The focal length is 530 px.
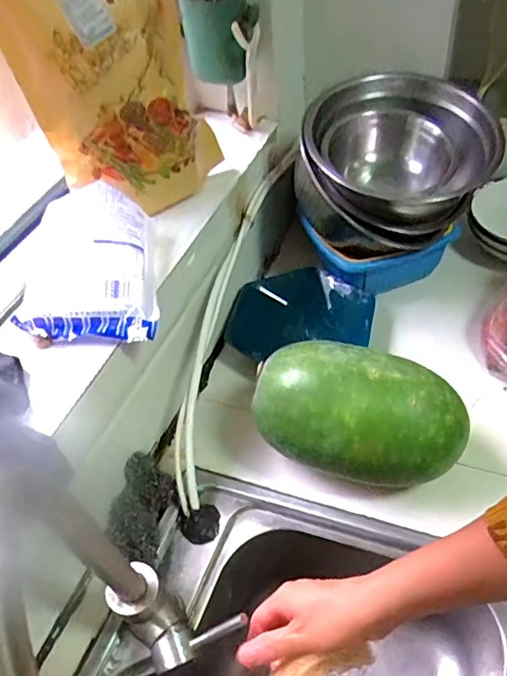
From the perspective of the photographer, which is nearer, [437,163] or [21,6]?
[21,6]

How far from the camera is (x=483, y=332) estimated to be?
2.314 ft

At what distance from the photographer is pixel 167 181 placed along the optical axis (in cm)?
67.0

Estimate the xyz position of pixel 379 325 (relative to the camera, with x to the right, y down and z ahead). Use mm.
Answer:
(192, -14, 796)

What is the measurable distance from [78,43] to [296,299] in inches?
14.93

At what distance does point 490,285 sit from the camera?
80.7 cm

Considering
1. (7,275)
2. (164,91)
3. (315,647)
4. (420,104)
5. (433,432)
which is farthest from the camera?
(420,104)

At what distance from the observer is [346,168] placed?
0.766 m

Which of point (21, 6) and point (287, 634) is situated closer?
point (287, 634)

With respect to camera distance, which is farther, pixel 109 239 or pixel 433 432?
pixel 109 239

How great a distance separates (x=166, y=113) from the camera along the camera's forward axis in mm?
630

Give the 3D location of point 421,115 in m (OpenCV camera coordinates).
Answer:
(0.231, -0.293, 0.752)

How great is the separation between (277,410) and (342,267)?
0.302 meters

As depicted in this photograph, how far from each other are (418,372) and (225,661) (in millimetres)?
447

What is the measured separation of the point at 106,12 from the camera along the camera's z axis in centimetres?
56.6

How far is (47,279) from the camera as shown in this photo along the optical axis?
0.558 meters

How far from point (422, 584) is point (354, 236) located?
1.579 ft

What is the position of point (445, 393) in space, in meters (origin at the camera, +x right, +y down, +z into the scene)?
(0.203, 0.060, 0.538)

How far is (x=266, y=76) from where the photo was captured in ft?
2.539

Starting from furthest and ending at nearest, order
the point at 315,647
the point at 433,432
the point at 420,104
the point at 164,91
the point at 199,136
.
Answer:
the point at 420,104 > the point at 199,136 > the point at 164,91 > the point at 433,432 > the point at 315,647

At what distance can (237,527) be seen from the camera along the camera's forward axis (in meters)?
0.584

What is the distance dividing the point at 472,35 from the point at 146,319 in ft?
2.396

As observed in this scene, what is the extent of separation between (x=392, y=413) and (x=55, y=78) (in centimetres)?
45.5
